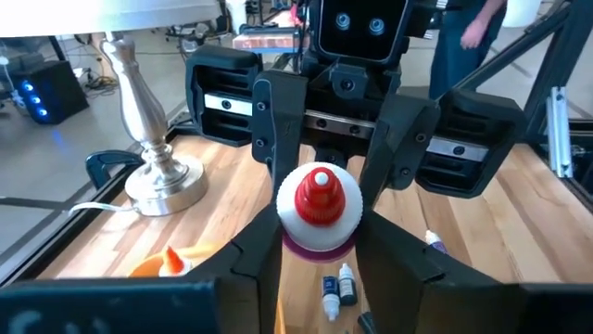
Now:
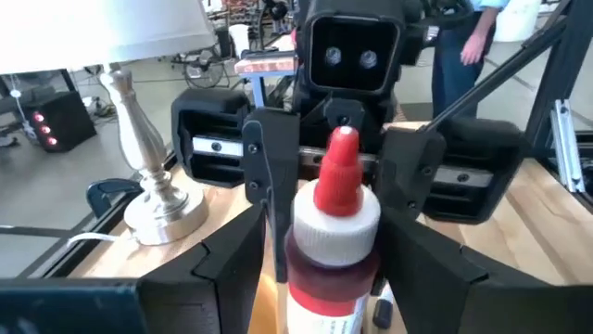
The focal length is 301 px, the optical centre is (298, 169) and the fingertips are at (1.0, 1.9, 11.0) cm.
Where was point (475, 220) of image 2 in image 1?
[468, 194]
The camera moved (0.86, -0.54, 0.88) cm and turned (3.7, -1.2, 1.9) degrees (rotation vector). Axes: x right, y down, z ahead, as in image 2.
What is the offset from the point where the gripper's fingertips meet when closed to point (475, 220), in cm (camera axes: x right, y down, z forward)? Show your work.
In image 1: (468, 194)
Lens distortion: small
With the camera's turn undone = (468, 194) rotated by (-3.7, 1.2, -1.9) degrees = (479, 208)
Disparity in y = 208 - 220 = -12 px
Pixels from centre = 208 - 169 = 39 px
Depth = (focal length × move down - pixels from centre × move ahead) / disparity = (301 × (-0.54) - 39 × 0.88) / (-12) = (-162.54 - 34.32) / (-12) = -196.86 / (-12) = 16.4 cm
Right of the camera ≈ 9.8 cm
Down from the camera ≈ 2.8 cm
Offset = (right, down, depth) - fingertips = (9.8, 2.8, 16.4) - (1.0, 1.9, 11.0) = (8.8, 0.9, 5.4) cm
Would closing now pinch that exact spot? no
